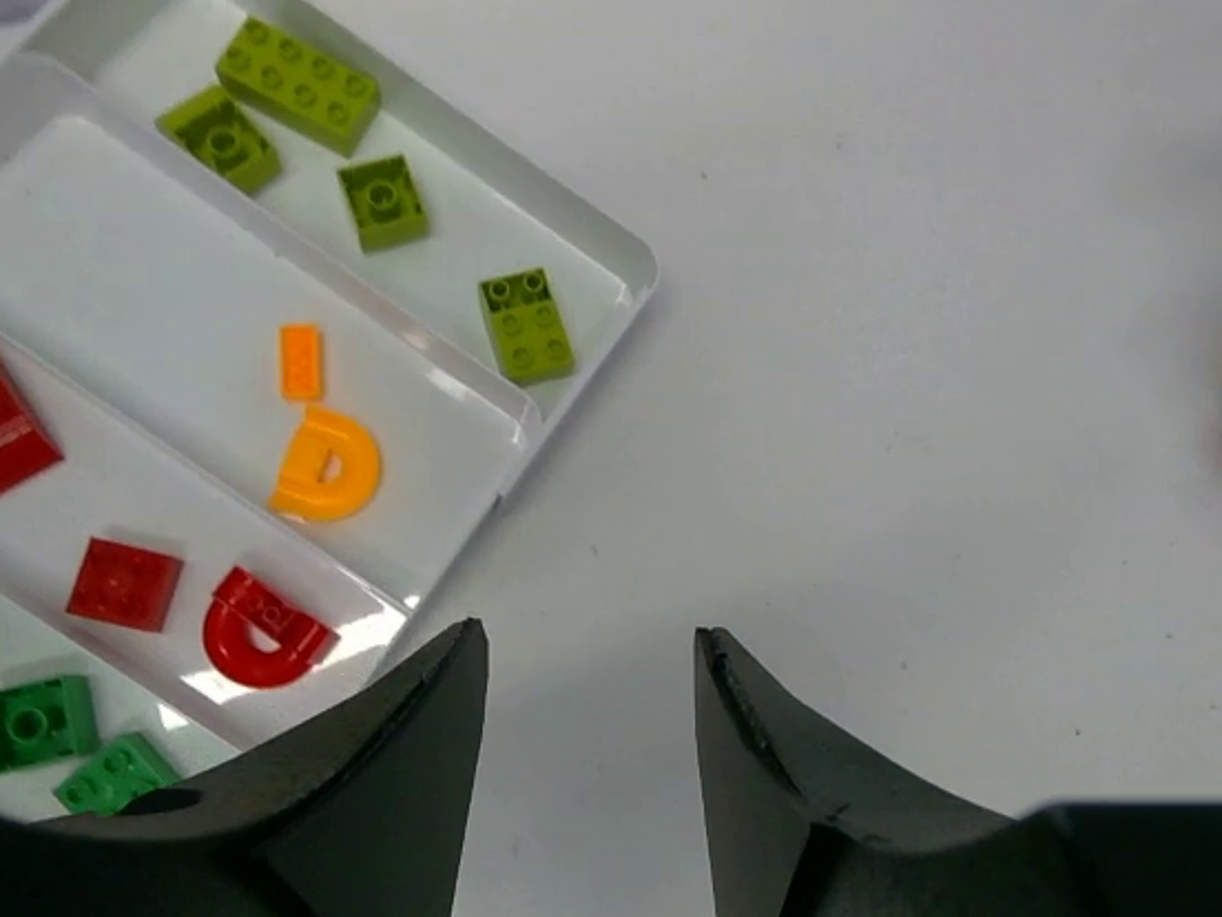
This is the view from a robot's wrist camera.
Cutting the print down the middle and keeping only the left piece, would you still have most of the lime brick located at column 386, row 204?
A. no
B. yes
B. yes
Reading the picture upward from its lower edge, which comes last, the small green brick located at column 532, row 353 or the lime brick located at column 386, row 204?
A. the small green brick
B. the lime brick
B. the lime brick
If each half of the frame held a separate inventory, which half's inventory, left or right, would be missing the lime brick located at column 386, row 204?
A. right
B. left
A. right
